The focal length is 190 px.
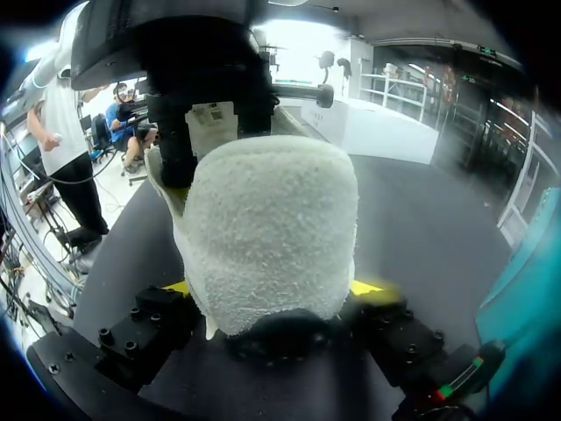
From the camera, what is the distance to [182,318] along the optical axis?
69 mm

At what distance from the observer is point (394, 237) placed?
16.9cm

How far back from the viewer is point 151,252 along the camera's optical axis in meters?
0.151

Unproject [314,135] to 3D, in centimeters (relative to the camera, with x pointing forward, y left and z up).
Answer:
(43.3, -10.0, 19.6)

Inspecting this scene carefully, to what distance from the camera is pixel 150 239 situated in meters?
0.163

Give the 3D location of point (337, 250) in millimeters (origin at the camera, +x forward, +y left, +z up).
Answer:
(64, -23, -14)

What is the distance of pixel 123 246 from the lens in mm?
152

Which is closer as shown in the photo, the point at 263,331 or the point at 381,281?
the point at 263,331

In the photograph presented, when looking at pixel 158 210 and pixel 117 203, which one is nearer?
pixel 158 210

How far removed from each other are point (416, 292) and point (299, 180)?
6.12 inches

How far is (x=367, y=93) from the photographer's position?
361.3 cm

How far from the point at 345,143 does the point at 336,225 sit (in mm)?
322

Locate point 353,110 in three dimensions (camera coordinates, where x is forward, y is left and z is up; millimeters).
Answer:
(281, -146, 190)

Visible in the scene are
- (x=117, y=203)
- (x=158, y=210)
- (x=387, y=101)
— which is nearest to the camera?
(x=158, y=210)

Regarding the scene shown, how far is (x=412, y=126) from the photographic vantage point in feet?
0.966

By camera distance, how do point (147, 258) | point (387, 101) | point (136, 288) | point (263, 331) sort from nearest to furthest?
point (263, 331) → point (136, 288) → point (147, 258) → point (387, 101)

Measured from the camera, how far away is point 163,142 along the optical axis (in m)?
0.101

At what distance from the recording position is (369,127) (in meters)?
0.303

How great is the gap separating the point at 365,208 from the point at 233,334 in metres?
0.199

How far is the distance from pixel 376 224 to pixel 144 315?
0.216 meters

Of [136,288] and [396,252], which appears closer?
[136,288]

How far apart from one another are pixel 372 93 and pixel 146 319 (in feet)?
17.056
